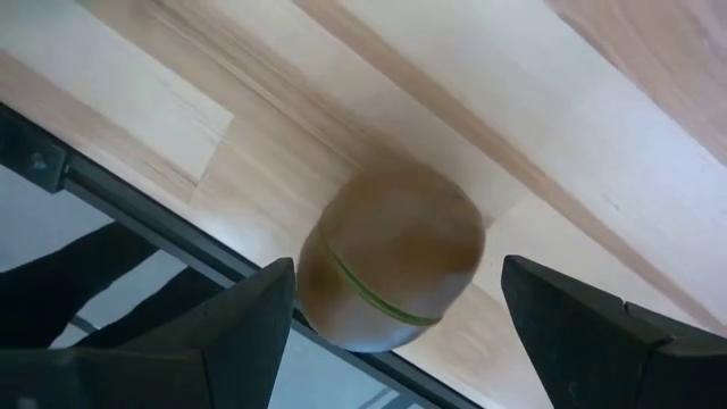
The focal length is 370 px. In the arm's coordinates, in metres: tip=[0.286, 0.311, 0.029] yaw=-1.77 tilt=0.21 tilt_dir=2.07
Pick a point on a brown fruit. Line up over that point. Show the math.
Brown fruit: at (394, 244)
Going straight down, the gripper lands at: (400, 269)
Offset right in the image: about -0.002 m
Offset up in the image: about 0.010 m
Image right, in the arm's axes = (cos(yaw), sin(yaw)) = (cos(-1.77), sin(-1.77)) = (-0.198, -0.980)
Image up, in the arm's axes = (-sin(yaw), cos(yaw)) = (0.980, -0.198)
Move = offset right * image right + offset up * image up = -0.002 * (-0.198, -0.980) + 0.010 * (0.980, -0.198) = (0.010, 0.000) m
Target = tip + move = (0.286, 0.311) + (0.010, 0.000) = (0.296, 0.311) m
Distance to move = sqrt(0.010^2 + 0.000^2) = 0.010 m
Already lined up (within 0.02 m)? 0.010 < 0.02, so yes
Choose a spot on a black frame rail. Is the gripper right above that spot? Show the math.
Black frame rail: at (36, 155)
Going straight down, the gripper lands at: (400, 269)
Offset right in the image: about -0.148 m
Offset up in the image: about 0.017 m
Image right, in the arm's axes = (cos(yaw), sin(yaw)) = (cos(-1.77), sin(-1.77)) = (-0.198, -0.980)
Image up, in the arm's axes = (-sin(yaw), cos(yaw)) = (0.980, -0.198)
Move = offset right * image right + offset up * image up = -0.148 * (-0.198, -0.980) + 0.017 * (0.980, -0.198) = (0.046, 0.142) m
Target = tip + move = (0.286, 0.311) + (0.046, 0.142) = (0.332, 0.453) m
Distance to move = sqrt(0.046^2 + 0.142^2) = 0.149 m
Lined up (within 0.02 m)? 0.149 >= 0.02, so no
